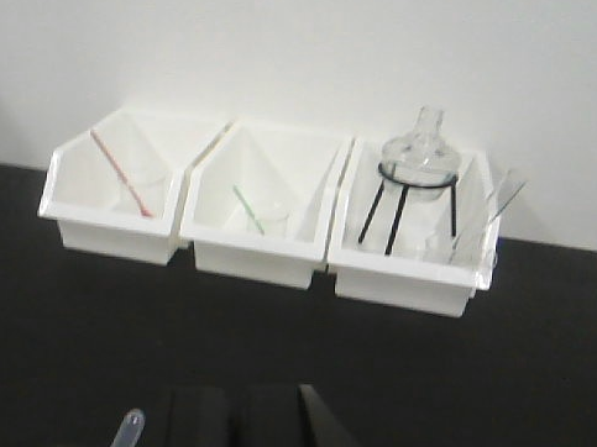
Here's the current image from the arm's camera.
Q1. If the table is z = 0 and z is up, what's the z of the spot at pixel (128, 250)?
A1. 0.6 inches

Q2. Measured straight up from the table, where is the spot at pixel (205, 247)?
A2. 1.5 inches

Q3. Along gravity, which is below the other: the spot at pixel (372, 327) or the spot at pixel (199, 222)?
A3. The spot at pixel (372, 327)

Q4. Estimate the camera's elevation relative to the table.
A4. 14.0 inches

